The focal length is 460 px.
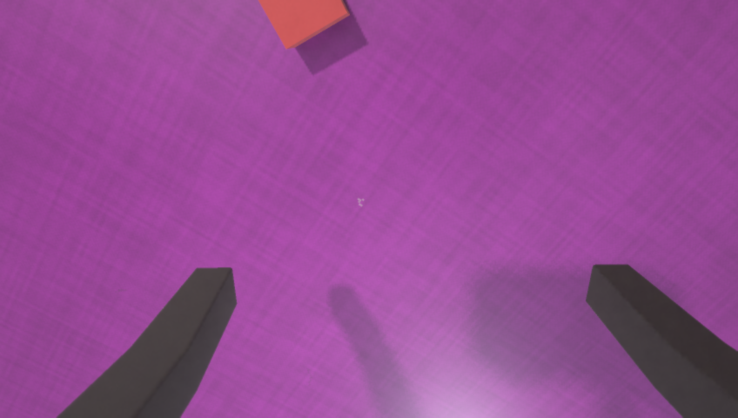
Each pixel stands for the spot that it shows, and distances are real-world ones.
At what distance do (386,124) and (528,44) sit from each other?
0.049 metres

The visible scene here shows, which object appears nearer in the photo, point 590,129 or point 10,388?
point 590,129

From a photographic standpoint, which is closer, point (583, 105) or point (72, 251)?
point (583, 105)

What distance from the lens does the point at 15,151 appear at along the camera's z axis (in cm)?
15.3

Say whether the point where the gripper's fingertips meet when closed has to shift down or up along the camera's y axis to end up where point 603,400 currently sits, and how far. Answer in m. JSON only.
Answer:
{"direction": "down", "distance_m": 0.060}

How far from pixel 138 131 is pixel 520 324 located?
0.151 meters

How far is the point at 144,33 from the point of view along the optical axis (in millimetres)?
139

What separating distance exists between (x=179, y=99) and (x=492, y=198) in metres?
0.107

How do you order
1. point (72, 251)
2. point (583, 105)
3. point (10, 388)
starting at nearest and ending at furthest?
1. point (583, 105)
2. point (72, 251)
3. point (10, 388)

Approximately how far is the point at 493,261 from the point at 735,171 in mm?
83

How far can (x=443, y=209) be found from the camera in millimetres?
157

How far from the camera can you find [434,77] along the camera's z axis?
5.58 inches

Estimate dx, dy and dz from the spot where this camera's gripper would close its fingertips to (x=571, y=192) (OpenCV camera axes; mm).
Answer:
(58, -23, 52)

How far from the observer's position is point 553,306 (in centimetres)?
17.0

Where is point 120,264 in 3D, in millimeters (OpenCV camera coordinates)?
(-91, 20, 167)

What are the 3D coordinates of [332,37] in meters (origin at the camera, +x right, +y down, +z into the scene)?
(-0.011, -0.052, 0.138)

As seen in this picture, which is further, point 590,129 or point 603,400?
point 603,400

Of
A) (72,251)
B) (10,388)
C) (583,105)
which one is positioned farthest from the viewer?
(10,388)

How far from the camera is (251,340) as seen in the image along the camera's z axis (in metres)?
0.178

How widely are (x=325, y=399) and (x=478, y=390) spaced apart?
62 millimetres

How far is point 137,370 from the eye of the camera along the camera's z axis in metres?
0.070

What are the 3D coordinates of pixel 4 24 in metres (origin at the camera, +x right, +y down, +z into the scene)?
(-0.110, -0.056, 0.139)

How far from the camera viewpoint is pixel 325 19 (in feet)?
0.405

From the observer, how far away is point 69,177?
15.6cm

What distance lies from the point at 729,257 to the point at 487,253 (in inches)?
3.35

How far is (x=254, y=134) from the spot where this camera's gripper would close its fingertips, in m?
0.078

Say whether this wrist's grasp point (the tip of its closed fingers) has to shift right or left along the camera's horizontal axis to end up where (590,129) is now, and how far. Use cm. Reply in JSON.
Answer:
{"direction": "right", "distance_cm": 6.1}
